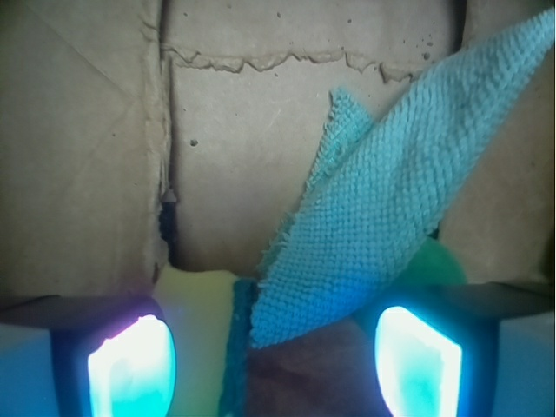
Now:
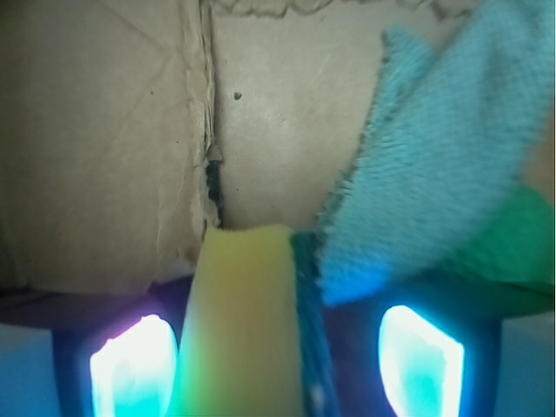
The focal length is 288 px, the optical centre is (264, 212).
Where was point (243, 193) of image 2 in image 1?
[196, 231]
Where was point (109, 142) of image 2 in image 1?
[73, 177]
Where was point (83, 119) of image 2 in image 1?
[49, 153]
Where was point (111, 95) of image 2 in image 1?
[76, 132]
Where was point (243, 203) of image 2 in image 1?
[196, 240]
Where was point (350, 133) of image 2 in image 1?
[294, 182]
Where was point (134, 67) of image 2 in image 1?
[98, 108]
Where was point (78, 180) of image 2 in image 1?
[43, 210]
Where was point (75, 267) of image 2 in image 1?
[38, 290]
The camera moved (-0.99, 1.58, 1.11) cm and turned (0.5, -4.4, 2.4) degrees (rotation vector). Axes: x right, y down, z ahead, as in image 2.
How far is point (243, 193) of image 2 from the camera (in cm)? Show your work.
In image 1: (196, 231)
Lens distortion: small
With the camera's turn undone = (196, 231) rotated by (-0.5, 4.4, -2.4) degrees = (220, 236)
Shift in y = 236 − 193 = 43 px
Pixels from centre = 236 − 212 = 24 px
Depth = (focal length × move down − pixels from centre × move ahead) ÷ shift = (288 × 1.58 − 24 × 1.11) ÷ 43 = (455.04 − 26.64) ÷ 43 = 428.4 ÷ 43 = 10.0 cm
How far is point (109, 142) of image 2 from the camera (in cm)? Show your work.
In image 1: (73, 177)
Lens distortion: too large to triangulate
Estimated depth ≈ 10.3 cm
